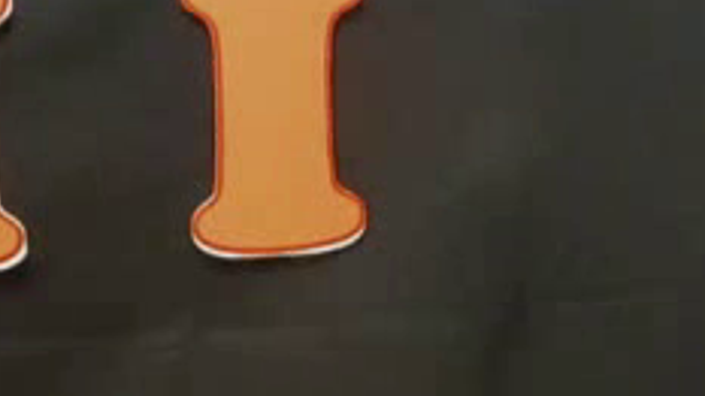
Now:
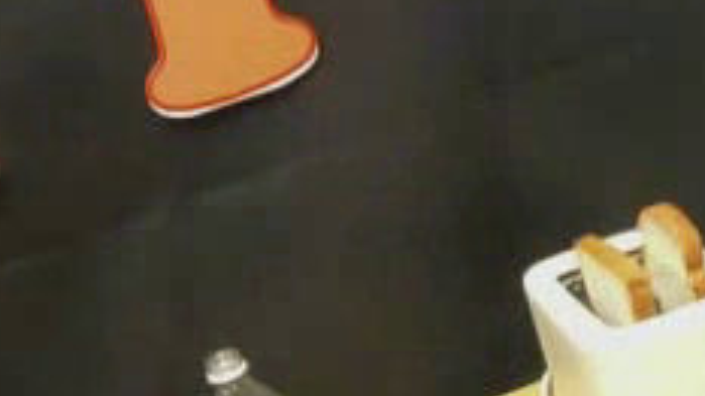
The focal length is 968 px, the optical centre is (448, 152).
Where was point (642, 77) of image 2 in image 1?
[653, 313]
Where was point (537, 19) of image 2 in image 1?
[574, 240]
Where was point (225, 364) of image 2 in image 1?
out of view
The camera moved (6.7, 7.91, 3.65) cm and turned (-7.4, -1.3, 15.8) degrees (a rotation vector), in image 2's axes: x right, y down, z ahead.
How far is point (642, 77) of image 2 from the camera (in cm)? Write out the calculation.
Match in image 1: (653, 313)
Lens distortion: too large to triangulate
Estimated depth ≈ 93.3 cm
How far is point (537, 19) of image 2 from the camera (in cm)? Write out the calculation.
Match in image 1: (574, 240)
Lens distortion: too large to triangulate
Estimated depth ≈ 90.4 cm
